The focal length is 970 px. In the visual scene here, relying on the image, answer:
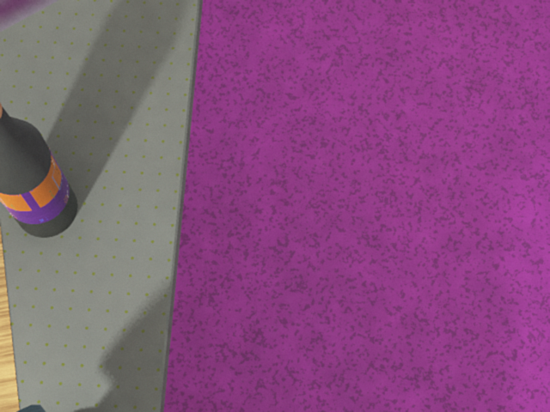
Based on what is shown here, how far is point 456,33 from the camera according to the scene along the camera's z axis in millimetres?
1911

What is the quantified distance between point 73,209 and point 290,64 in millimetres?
1032

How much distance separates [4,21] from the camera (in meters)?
0.22

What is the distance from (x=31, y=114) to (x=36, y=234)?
0.13 metres

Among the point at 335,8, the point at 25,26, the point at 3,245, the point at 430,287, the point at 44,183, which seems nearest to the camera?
the point at 44,183

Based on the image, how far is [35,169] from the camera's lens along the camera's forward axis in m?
0.80

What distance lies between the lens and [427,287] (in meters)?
1.74

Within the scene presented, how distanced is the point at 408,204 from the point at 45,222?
1.01 metres

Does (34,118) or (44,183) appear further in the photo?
(34,118)

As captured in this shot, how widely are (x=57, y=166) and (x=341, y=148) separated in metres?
1.03

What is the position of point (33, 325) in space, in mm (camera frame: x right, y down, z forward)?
(-223, 110, 896)

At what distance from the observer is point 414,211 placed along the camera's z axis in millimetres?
1785

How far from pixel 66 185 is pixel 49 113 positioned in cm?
11.6

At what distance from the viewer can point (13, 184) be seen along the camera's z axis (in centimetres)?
79.6

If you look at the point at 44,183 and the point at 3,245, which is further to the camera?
the point at 3,245

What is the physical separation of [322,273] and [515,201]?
382 millimetres

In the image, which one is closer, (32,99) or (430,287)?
(32,99)

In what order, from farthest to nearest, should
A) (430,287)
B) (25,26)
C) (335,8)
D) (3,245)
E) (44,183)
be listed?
(335,8) → (430,287) → (25,26) → (3,245) → (44,183)

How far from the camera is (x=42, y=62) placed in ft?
3.25

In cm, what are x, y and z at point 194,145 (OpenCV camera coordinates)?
(-15.1, -11.4, 183.2)

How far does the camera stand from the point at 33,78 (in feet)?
3.23

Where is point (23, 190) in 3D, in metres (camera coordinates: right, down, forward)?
(-0.210, -0.013, 0.813)

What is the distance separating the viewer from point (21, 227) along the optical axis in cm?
91.5
